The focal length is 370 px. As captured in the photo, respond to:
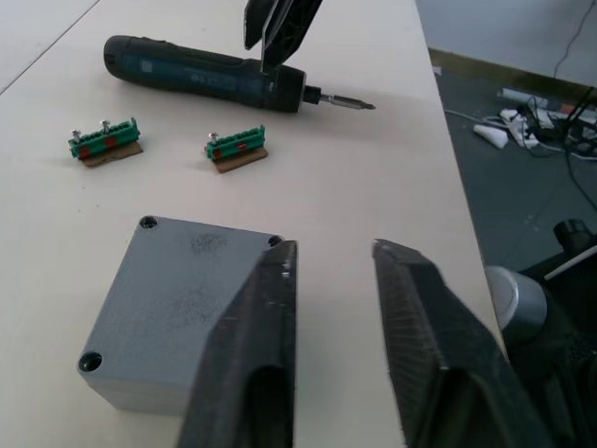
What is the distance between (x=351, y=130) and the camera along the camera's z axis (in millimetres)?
331

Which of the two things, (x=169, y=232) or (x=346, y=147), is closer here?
(x=169, y=232)

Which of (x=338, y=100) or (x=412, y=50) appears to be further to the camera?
(x=412, y=50)

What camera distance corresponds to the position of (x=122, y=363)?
130 millimetres

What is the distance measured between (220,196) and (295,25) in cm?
13.6

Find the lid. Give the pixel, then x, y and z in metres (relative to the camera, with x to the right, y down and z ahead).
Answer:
(182,299), at (-0.046, 0.030, 0.148)

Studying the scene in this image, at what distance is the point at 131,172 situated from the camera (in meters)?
0.263

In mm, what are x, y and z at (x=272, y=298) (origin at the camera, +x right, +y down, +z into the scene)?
(-5, 14, 70)

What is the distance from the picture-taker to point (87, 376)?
0.416 ft

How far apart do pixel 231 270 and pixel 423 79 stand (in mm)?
356

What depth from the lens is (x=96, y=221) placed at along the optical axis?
0.773 feet

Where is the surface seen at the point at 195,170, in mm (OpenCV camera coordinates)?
(-75, -39, 273)

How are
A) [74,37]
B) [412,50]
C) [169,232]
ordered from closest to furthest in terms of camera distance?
[169,232], [74,37], [412,50]

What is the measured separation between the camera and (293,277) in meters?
0.079

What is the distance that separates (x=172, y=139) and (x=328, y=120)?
0.443ft

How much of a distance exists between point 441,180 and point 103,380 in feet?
0.896

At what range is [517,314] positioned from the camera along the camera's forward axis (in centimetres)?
36.1

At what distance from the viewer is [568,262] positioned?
1.191 feet
